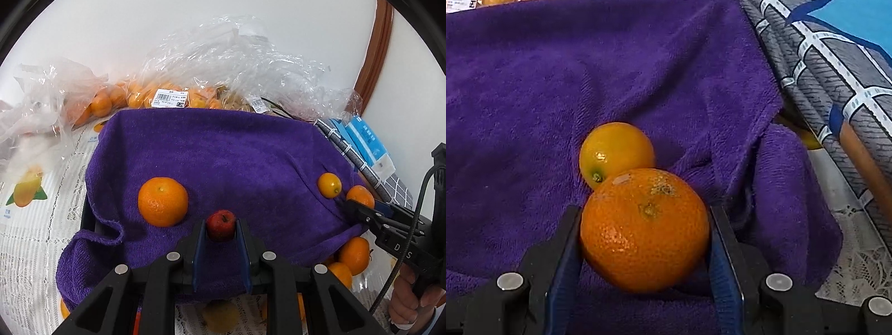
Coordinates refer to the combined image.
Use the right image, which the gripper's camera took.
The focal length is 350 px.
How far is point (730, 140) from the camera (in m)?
0.157
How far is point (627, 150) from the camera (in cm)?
14.3
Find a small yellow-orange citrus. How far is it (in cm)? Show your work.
Location: (616, 151)
Opposite edges: (578, 165), (648, 138)
Size in the image = √((648 − 578)² + (165 − 138)²) = 75 px
Physical size ≈ 3.2 cm
Depth = focal length × physical size ÷ size in the image = 350 × 3.2 ÷ 75 = 14.9 cm
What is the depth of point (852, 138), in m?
0.143
